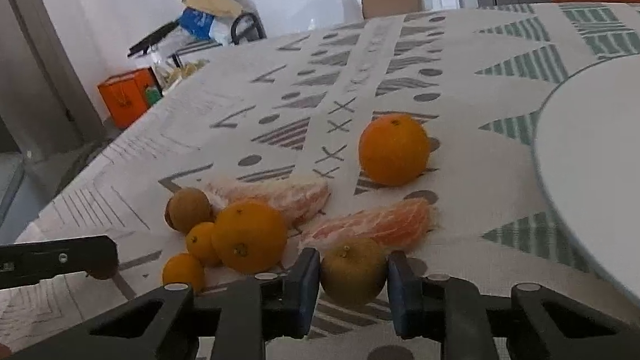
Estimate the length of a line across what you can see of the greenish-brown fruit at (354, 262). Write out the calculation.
True size ≈ 2.3 cm
Opposite edges: (347, 306), (359, 236)
Size in pixels = √((359 − 347)² + (306 − 236)²) = 71 px
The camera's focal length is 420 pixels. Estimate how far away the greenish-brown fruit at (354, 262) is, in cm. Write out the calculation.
Depth = focal length × true size ÷ size in pixels = 420 × 2.3 ÷ 71 = 13.6 cm
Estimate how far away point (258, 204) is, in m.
0.207
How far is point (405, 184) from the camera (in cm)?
24.0
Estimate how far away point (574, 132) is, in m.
0.195
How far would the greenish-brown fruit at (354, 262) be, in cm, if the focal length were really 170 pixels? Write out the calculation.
Depth = focal length × true size ÷ size in pixels = 170 × 2.3 ÷ 71 = 5.5 cm
